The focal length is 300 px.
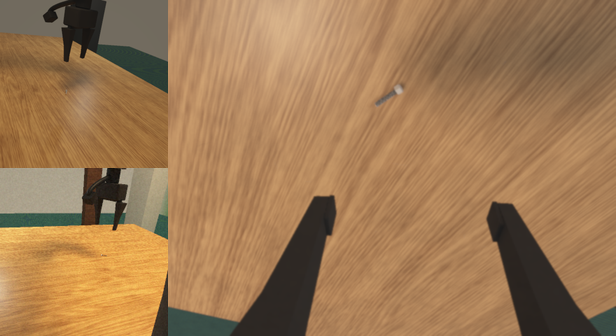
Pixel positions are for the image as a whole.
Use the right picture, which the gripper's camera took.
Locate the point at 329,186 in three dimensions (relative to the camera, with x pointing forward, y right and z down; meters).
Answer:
(0.284, -0.059, 0.017)

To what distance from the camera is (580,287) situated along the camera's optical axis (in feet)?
1.28

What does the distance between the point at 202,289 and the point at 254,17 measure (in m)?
0.38

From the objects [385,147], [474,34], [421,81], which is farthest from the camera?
[385,147]

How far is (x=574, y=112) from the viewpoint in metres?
0.23

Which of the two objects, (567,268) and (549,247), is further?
(567,268)

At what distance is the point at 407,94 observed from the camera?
226 mm

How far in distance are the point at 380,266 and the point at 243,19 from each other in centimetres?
29.1

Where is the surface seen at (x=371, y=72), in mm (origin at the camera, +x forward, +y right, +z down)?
(215, -15, -69)

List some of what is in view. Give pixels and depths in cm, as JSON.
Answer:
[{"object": "bolt", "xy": [390, 95], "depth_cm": 22.1}]

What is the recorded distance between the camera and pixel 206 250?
0.35 m

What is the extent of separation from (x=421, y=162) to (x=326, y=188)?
9.5 centimetres

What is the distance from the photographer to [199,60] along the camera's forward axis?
21.1 cm

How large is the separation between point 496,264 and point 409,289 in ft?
0.39

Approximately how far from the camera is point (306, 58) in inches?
8.25

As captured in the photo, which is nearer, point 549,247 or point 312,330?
point 549,247

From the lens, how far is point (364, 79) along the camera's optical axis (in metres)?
0.22

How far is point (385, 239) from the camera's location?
333 mm
